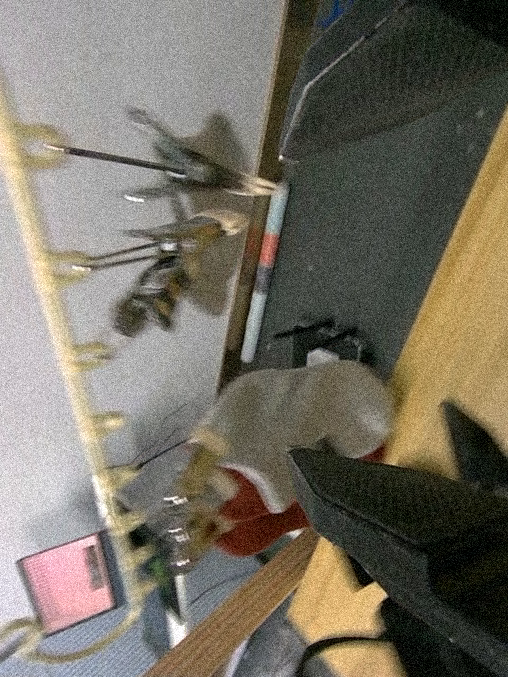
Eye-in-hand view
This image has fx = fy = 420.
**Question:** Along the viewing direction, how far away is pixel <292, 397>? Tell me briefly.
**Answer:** About 302 mm.

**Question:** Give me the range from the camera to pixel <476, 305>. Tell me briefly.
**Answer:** That's 301 mm.

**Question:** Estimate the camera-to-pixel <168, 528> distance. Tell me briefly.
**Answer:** Looks like 230 mm.

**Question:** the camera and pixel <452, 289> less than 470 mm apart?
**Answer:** yes

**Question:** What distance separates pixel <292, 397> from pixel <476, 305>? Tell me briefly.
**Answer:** I'd say 151 mm.

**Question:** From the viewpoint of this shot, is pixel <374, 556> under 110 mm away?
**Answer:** yes

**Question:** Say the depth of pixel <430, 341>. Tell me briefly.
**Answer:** Depth: 331 mm.

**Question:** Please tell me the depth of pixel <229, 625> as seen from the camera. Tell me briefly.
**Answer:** I'd estimate 482 mm.

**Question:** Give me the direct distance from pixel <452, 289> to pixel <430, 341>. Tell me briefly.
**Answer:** Just about 45 mm.

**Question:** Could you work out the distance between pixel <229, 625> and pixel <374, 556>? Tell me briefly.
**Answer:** Around 519 mm, point to point.

